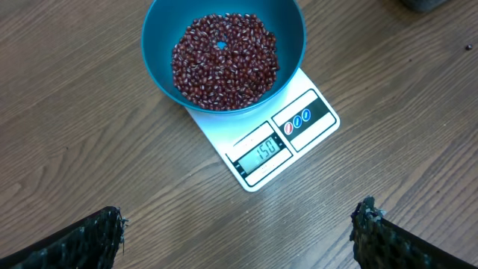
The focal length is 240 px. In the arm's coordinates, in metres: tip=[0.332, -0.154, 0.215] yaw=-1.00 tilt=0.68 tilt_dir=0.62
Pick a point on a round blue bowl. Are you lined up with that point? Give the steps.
Round blue bowl: pixel (172, 14)
Where the gripper would land if lowered vertically: (244, 200)
Gap right in the image ≈ -0.083 m
Gap up in the image ≈ 0.208 m
Image right, in the arm's axes = (cos(yaw), sin(yaw)) = (cos(-1.00), sin(-1.00)) = (0.540, -0.841)
Image up, in the arm's axes = (-sin(yaw), cos(yaw)) = (0.841, 0.540)
Move = gap right · image right + gap up · image up = -0.083 · (0.540, -0.841) + 0.208 · (0.841, 0.540) = (0.130, 0.182) m
Target = tip + move = (0.332, -0.154) + (0.130, 0.182) = (0.462, 0.028) m
Length of the move = √(0.130² + 0.182²) = 0.224 m
Lined up (within 0.02 m)? 0.224 ≥ 0.02, so no
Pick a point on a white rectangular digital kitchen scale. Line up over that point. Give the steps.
White rectangular digital kitchen scale: pixel (261, 138)
Where the gripper would land if lowered vertically: (244, 200)
Gap right in the image ≈ 0.022 m
Gap up in the image ≈ 0.076 m
Image right, in the arm's axes = (cos(yaw), sin(yaw)) = (cos(-1.00), sin(-1.00)) = (0.540, -0.841)
Image up, in the arm's axes = (-sin(yaw), cos(yaw)) = (0.841, 0.540)
Move = gap right · image right + gap up · image up = 0.022 · (0.540, -0.841) + 0.076 · (0.841, 0.540) = (0.076, 0.023) m
Target = tip + move = (0.332, -0.154) + (0.076, 0.023) = (0.408, -0.131) m
Length of the move = √(0.076² + 0.023²) = 0.079 m
Lined up already (within 0.02 m)? 0.079 ≥ 0.02, so no
